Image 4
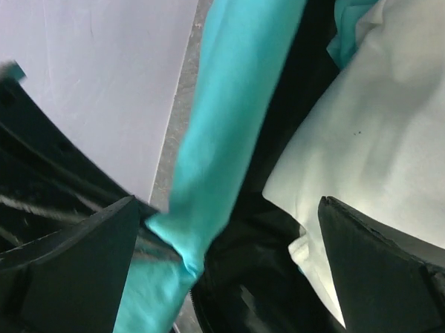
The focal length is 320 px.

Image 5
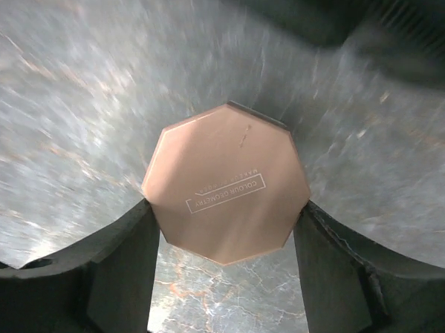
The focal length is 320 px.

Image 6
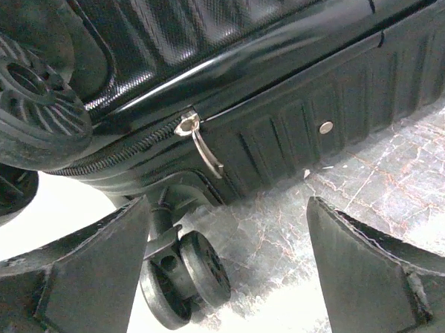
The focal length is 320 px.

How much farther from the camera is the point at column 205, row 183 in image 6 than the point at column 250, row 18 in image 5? 0.032 m
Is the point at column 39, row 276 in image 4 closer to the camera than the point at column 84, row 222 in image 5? Yes
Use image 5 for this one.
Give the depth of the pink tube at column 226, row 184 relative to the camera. Roughly 0.127 m
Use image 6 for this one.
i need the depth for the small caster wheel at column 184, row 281 Roughly 0.196 m
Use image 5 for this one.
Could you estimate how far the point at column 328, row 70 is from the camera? Roughly 0.180 m
